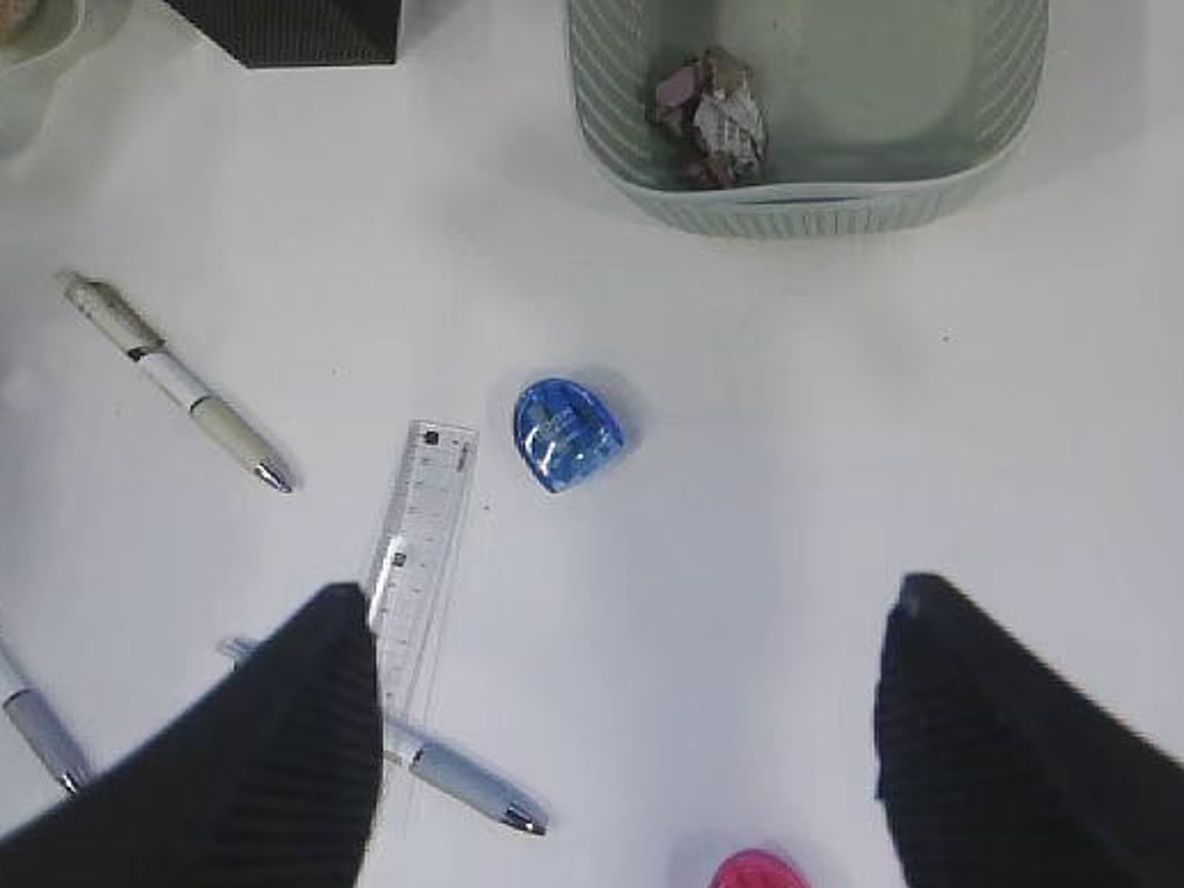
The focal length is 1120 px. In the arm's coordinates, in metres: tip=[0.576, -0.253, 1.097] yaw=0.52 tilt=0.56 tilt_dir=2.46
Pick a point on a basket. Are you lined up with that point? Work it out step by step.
Basket: at (884, 14)
Where the gripper would land: (786, 509)
Error right in the picture ≈ 0.041 m
Error up in the picture ≈ 0.193 m
Picture right, in the arm's axes = (cos(yaw), sin(yaw)) = (cos(0.52), sin(0.52)) = (0.868, 0.497)
Picture up, in the arm's axes = (-sin(yaw), cos(yaw)) = (-0.497, 0.868)
Move = error right * picture right + error up * picture up = 0.041 * (0.868, 0.497) + 0.193 * (-0.497, 0.868) = (-0.060, 0.188) m
Target = tip + move = (0.576, -0.253) + (-0.060, 0.188) = (0.516, -0.065) m
Distance to move = sqrt((-0.060)^2 + 0.188^2) = 0.197 m
Lined up (within 0.02 m)? 0.197 >= 0.02, so no
